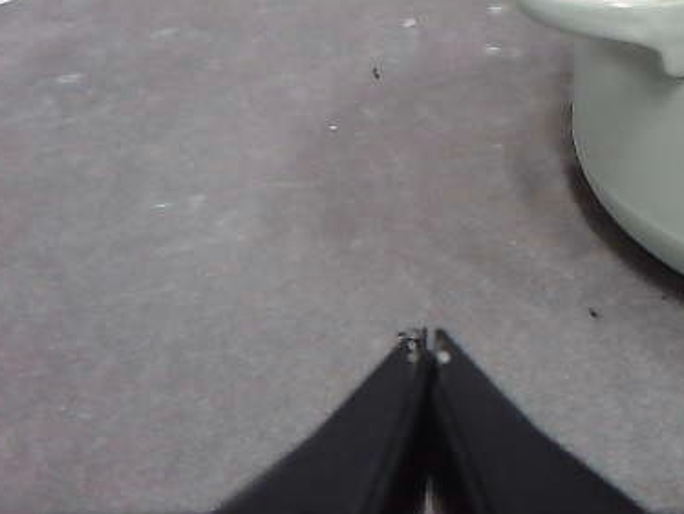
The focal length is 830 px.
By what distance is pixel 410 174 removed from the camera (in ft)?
1.34

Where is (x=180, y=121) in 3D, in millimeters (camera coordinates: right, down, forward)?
(-95, -80, 497)

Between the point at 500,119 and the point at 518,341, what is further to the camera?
the point at 500,119

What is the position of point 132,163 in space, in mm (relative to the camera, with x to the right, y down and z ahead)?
(-113, -51, 464)

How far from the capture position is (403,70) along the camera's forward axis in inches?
20.11

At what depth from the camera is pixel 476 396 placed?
0.11m

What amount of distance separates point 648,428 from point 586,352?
3.8 cm

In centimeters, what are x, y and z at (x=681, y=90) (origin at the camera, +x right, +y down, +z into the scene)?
(10.4, -5.1, 24.4)

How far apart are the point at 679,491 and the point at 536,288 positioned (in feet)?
0.33

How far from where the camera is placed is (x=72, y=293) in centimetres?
37.2

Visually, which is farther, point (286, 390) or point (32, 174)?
point (32, 174)

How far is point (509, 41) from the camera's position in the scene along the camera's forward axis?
20.47 inches

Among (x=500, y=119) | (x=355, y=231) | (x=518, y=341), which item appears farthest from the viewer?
(x=500, y=119)

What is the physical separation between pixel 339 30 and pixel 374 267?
11.35 inches

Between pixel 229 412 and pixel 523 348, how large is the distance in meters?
0.11

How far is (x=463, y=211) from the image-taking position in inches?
14.66

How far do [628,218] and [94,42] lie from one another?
46.9cm

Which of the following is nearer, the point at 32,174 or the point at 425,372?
the point at 425,372

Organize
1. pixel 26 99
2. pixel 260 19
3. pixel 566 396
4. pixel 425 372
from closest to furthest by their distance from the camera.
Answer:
pixel 425 372, pixel 566 396, pixel 26 99, pixel 260 19

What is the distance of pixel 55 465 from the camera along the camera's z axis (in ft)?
0.96

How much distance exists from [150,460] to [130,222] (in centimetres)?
15.5

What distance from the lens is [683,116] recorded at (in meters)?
0.25

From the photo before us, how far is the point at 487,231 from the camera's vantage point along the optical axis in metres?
0.36
